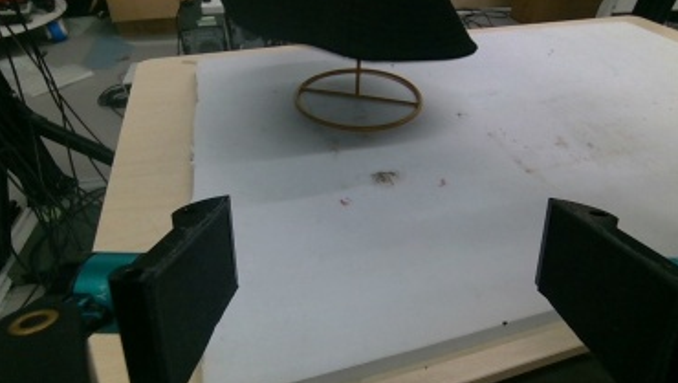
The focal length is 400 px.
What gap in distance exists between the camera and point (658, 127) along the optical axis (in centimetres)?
45.8

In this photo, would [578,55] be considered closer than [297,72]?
No

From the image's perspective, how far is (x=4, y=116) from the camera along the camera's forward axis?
1.090 meters

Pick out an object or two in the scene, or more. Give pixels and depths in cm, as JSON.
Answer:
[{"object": "hat", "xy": [354, 15], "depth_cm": 33.2}]

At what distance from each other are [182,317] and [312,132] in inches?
15.05

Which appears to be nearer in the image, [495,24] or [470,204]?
[470,204]

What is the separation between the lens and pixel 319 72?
567mm

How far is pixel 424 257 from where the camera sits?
31.1 centimetres

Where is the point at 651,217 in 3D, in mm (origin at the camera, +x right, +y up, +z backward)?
(279, -23, -345)

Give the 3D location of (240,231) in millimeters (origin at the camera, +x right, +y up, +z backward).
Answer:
(-82, -34, -334)

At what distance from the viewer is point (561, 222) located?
90 millimetres

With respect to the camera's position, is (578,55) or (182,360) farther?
(578,55)

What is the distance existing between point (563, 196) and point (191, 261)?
0.374 meters

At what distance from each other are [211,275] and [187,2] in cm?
191.5

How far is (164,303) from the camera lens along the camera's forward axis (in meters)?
0.068

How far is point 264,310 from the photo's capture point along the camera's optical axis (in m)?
0.277

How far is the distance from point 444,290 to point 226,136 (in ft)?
0.938

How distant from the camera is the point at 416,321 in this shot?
0.270m
